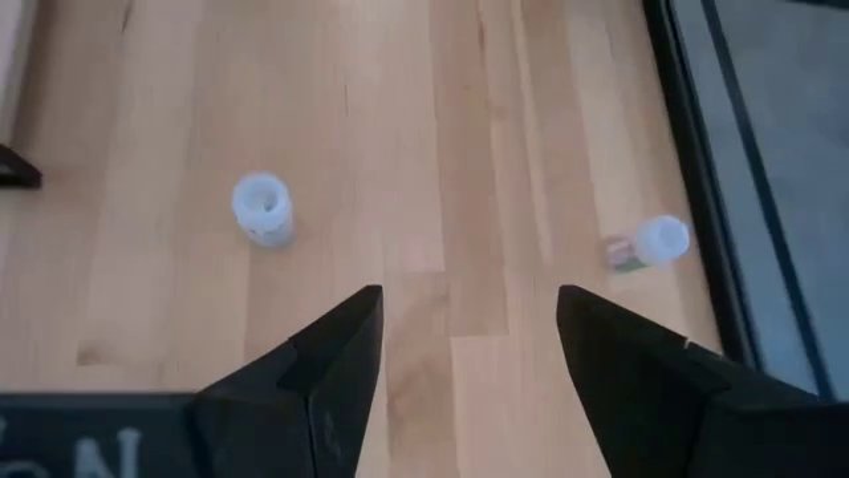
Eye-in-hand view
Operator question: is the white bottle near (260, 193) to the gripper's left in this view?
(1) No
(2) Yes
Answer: 2
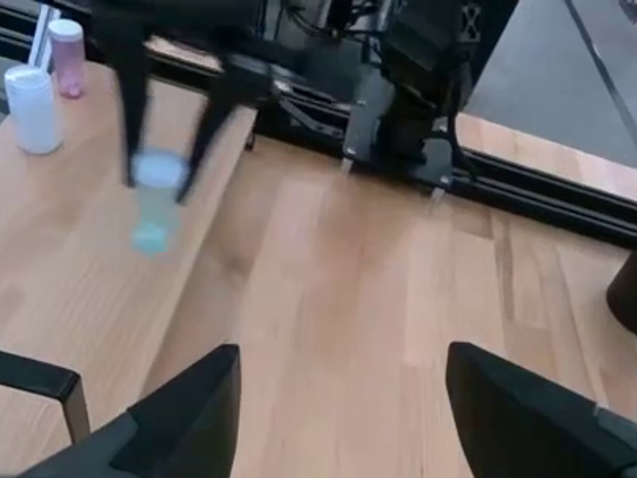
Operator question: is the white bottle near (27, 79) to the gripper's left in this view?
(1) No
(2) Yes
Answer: 2
